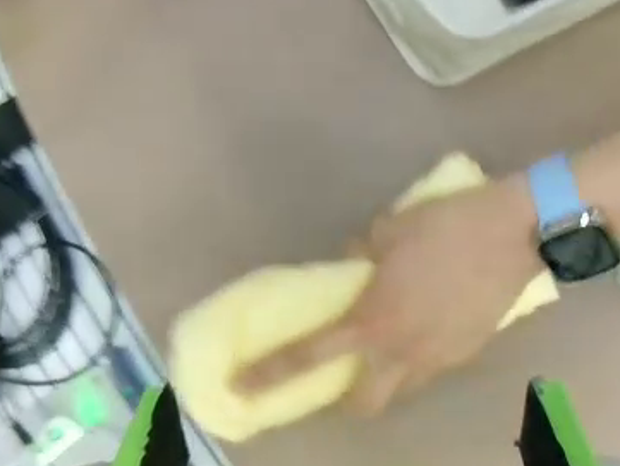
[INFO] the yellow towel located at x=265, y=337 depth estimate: 34.0 cm
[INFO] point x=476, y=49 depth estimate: 34.8 cm
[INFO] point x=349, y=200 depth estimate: 45.8 cm
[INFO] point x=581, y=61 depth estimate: 43.8 cm
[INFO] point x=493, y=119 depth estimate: 44.6 cm
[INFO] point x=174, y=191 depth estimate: 46.8 cm
